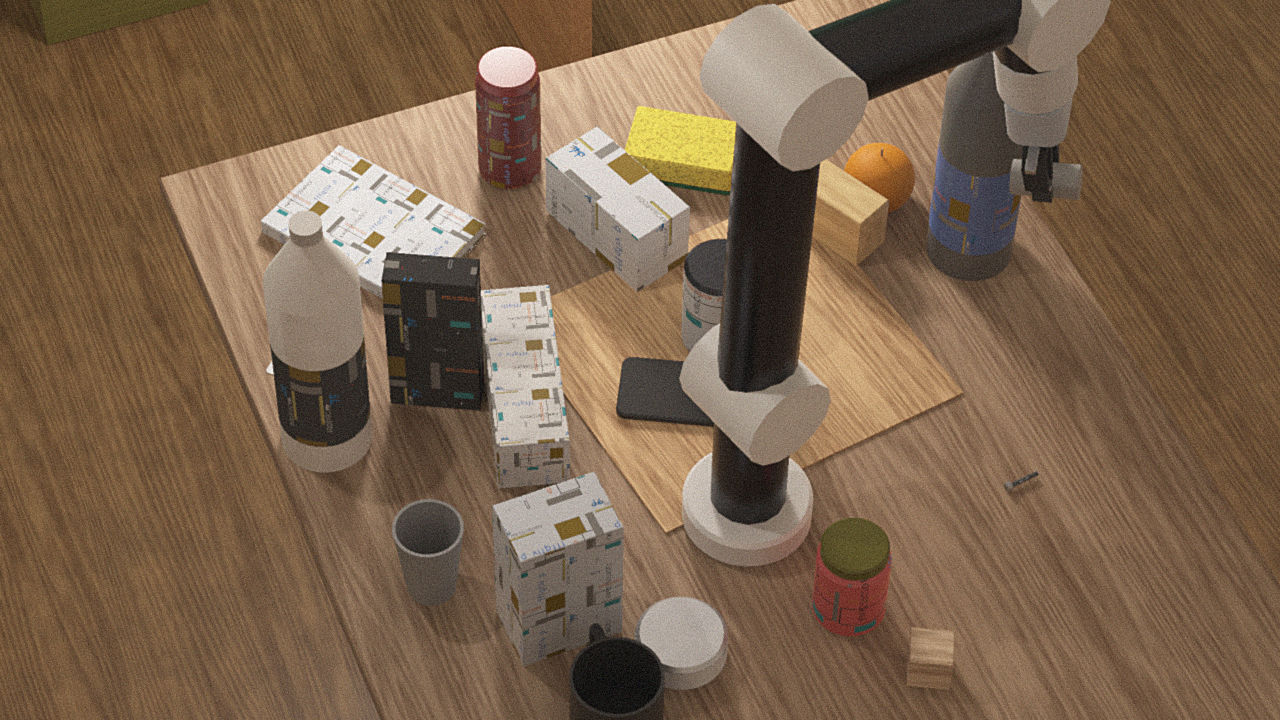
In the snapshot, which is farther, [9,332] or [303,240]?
[9,332]

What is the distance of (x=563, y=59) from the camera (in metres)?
4.506

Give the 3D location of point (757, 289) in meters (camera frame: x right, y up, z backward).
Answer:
(0.101, 0.060, -2.718)

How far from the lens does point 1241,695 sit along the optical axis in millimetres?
2907

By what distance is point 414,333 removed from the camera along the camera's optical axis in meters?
3.020

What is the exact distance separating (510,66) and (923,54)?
682mm

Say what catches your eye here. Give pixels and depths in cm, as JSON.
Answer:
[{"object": "block", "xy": [848, 214], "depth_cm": 318.4}, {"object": "box", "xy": [558, 567], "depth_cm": 281.9}]

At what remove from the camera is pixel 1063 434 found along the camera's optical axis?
3095mm

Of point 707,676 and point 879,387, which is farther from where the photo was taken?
point 879,387

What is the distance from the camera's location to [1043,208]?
4.519 m

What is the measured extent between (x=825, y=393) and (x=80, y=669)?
1.487 m

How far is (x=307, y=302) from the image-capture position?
286.8cm

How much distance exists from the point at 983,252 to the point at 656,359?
13.74 inches

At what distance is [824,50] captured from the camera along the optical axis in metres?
2.554

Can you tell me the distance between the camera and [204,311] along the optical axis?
4.377 metres

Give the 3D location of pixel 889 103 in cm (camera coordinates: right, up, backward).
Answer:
(26.5, 27.2, -337.4)

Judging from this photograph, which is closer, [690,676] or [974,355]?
[690,676]

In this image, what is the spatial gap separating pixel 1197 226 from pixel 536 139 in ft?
5.055
